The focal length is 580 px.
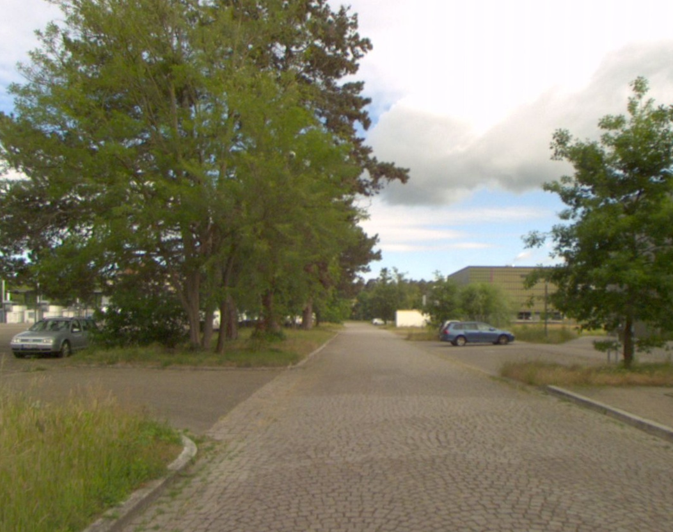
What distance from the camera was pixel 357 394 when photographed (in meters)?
12.2

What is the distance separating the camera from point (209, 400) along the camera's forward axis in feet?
38.2

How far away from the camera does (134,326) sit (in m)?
20.5

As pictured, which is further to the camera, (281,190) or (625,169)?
(281,190)

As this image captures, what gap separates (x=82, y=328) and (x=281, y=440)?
16911 mm

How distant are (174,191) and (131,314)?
15.3 feet

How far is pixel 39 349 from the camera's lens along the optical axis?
19893 millimetres

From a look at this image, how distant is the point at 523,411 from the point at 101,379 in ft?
34.9

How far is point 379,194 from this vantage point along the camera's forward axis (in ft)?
106

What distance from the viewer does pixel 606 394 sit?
38.8 feet

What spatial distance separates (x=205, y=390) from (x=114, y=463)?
7.86 metres

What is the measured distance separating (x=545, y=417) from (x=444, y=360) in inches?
525

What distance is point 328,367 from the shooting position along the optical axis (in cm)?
1955

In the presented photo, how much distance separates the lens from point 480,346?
112 feet

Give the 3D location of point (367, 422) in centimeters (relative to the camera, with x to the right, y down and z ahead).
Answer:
(50, 248, 898)

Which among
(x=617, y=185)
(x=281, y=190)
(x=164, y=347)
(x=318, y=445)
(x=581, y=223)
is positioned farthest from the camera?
(x=164, y=347)

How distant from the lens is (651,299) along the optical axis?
14.3 m

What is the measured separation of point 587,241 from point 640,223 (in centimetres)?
190

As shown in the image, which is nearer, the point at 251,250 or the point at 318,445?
the point at 318,445

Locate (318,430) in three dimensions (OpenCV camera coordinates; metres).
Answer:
(-0.26, 2.45, 8.41)

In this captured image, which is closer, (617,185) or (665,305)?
(665,305)

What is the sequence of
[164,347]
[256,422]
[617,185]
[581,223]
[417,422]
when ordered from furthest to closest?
[164,347]
[617,185]
[581,223]
[256,422]
[417,422]

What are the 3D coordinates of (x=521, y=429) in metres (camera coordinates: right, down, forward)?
(2.80, 2.48, 8.50)
